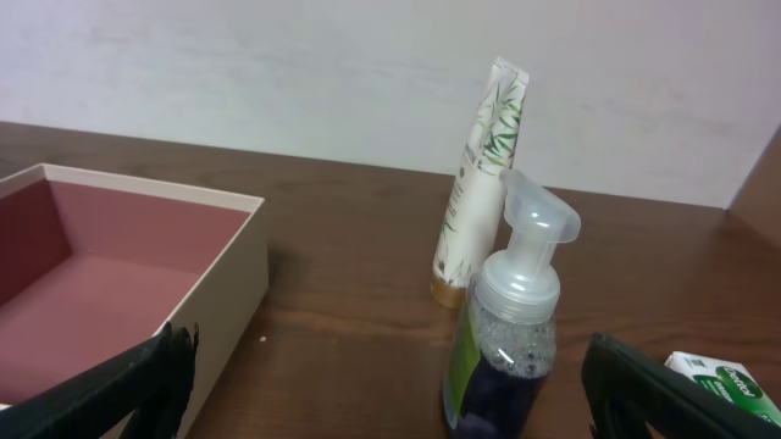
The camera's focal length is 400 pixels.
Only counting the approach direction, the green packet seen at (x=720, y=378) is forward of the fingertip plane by 13.9 centimeters.
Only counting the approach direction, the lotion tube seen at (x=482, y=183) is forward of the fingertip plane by 20.6 centimeters.
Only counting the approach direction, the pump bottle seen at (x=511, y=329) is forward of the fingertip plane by 8.0 centimeters.
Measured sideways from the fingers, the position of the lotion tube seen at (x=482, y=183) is 6.9 centimeters right.
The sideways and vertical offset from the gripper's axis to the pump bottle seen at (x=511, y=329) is 6.0 centimeters right and 5.7 centimeters down.
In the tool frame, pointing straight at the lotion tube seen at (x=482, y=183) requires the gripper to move down.
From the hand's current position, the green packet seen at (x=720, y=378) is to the right.
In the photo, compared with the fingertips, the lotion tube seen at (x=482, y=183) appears higher.
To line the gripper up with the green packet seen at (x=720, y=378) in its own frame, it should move 23.9 centimeters right and 15.1 centimeters down.
